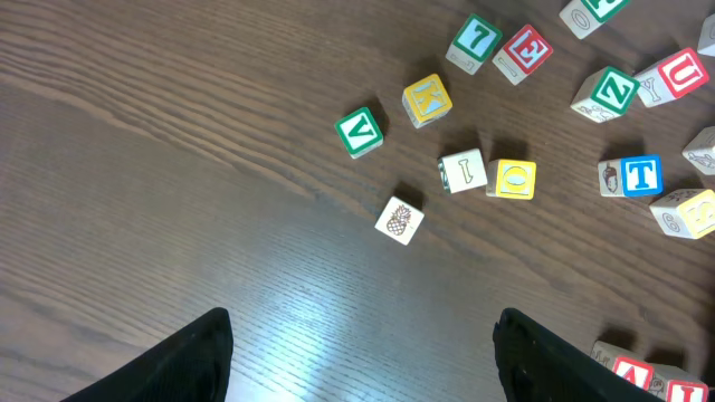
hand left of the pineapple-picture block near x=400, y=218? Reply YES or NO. YES
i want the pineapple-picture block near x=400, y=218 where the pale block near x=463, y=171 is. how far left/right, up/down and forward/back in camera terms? 4.9 cm to the right; 3.7 cm up; 0.3 cm back
